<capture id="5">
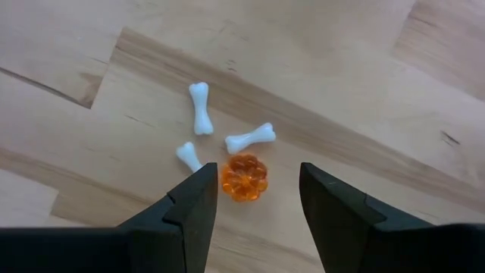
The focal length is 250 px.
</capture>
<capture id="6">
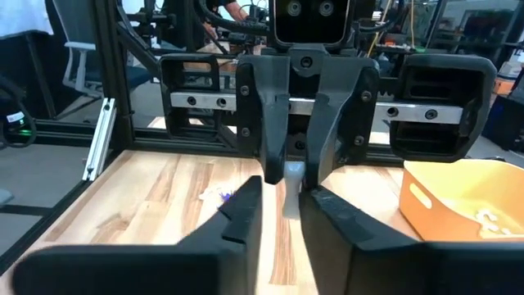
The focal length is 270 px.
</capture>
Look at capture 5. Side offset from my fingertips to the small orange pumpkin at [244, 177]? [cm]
0.8 centimeters left.
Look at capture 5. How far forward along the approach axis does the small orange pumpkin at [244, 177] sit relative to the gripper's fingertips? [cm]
1.1 centimeters.
